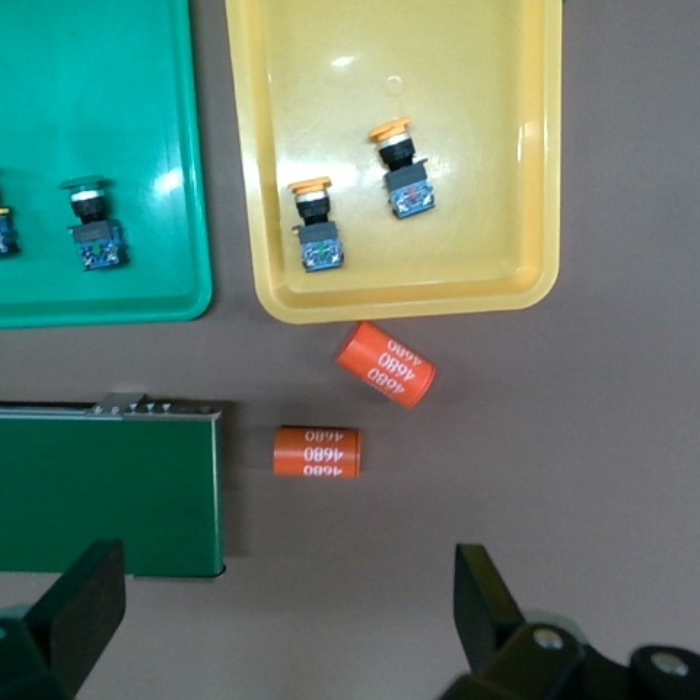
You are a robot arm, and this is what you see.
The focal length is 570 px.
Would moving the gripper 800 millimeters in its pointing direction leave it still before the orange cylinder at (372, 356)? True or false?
false
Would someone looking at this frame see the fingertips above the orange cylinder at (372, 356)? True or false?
false
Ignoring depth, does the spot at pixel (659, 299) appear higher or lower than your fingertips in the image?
higher
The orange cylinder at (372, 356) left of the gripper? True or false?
false
